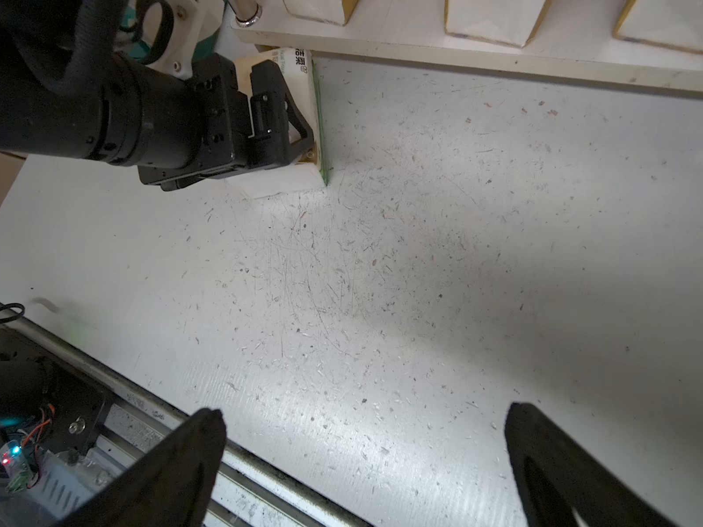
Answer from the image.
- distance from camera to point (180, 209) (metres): 0.366
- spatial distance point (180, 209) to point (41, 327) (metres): 0.225
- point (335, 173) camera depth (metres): 0.327
